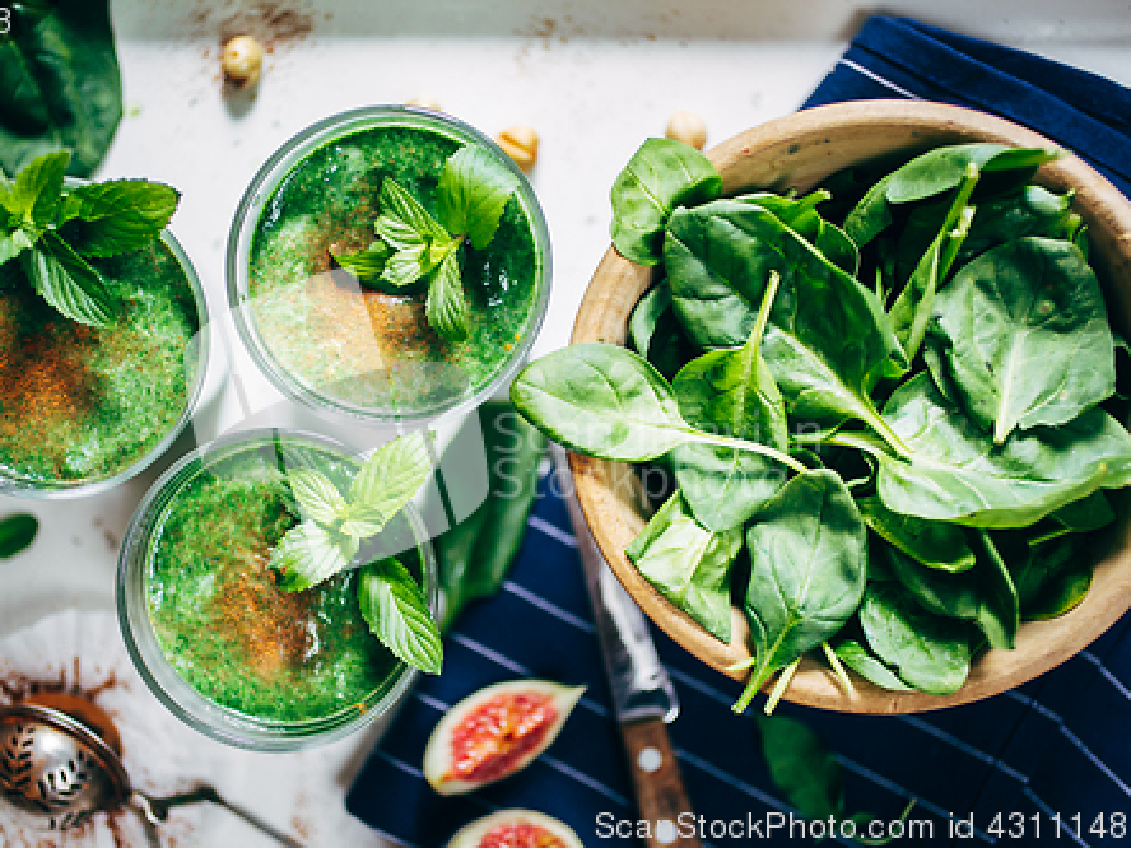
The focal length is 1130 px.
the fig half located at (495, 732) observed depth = 31.8 centimeters
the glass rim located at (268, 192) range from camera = 29.9 centimeters
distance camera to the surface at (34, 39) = 31.2 centimeters
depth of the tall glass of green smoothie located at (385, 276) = 27.7 centimeters
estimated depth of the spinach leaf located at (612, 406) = 24.2 centimeters
